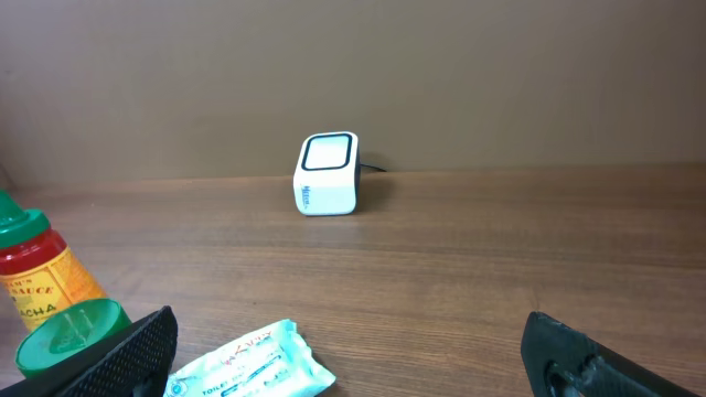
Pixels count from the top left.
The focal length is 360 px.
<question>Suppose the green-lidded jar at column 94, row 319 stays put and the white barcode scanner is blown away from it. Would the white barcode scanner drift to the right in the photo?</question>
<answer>Yes</answer>
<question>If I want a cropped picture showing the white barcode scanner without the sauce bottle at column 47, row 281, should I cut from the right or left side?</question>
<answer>Left</answer>
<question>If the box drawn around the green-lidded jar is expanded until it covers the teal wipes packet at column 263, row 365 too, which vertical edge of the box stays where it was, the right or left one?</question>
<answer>Left</answer>
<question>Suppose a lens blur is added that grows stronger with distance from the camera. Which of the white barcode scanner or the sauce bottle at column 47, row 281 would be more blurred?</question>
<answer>The white barcode scanner</answer>
